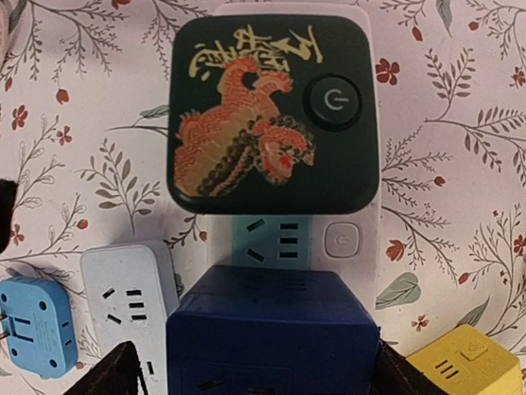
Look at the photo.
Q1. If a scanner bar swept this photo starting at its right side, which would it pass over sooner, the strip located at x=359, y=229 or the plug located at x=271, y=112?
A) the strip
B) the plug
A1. A) the strip

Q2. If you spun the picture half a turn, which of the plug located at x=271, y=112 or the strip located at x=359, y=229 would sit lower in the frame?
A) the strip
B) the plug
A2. B) the plug

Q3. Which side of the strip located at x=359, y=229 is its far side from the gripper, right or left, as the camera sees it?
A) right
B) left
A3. A) right

